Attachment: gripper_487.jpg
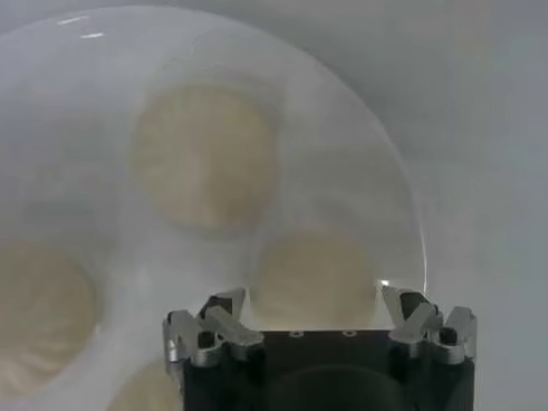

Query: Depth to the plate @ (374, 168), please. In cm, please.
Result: 23.1 centimeters.
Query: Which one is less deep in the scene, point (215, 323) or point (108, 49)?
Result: Point (215, 323).
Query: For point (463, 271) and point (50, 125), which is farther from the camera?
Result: Point (463, 271).
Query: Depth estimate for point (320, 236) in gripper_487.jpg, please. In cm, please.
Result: 24.2 centimeters.
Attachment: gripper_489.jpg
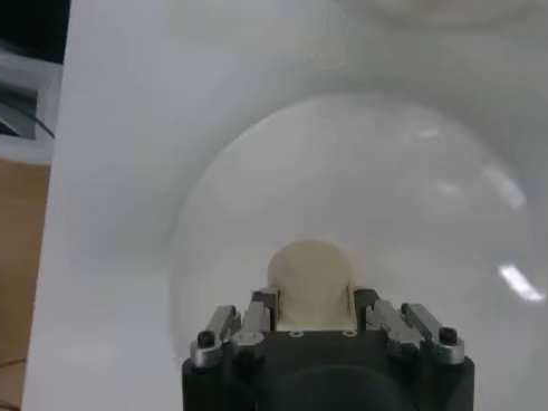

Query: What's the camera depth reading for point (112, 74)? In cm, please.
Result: 30.6 centimeters.
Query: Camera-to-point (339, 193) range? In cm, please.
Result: 30.7 centimeters.
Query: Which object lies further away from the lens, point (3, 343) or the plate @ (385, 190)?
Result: Point (3, 343).
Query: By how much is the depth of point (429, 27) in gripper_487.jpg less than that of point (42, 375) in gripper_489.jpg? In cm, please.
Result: 4.7 centimeters.
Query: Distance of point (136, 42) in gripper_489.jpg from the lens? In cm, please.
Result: 30.6 centimeters.
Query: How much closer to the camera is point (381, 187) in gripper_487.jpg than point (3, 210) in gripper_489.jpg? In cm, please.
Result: 79.7 centimeters.
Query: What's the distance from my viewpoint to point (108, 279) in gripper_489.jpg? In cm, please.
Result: 30.7 centimeters.
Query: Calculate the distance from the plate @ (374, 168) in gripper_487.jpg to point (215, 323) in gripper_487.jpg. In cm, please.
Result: 13.6 centimeters.
